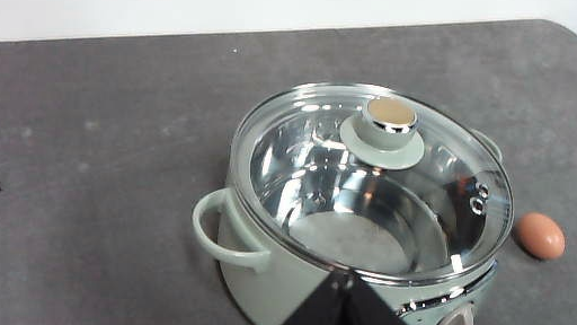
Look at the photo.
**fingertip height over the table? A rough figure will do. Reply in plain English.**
The drop is 12 in.

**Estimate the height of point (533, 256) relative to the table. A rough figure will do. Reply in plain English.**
It's 0 in up.

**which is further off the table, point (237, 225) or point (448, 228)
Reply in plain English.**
Point (237, 225) is higher.

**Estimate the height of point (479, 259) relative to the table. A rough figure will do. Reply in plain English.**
Its height is 5 in.

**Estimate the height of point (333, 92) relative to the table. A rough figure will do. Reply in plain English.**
It's 5 in up.

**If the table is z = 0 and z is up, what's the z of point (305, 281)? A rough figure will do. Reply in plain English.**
Its height is 5 in.

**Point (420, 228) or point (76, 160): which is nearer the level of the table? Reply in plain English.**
Point (76, 160) is lower.

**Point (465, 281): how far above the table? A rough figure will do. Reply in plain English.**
Its height is 5 in.

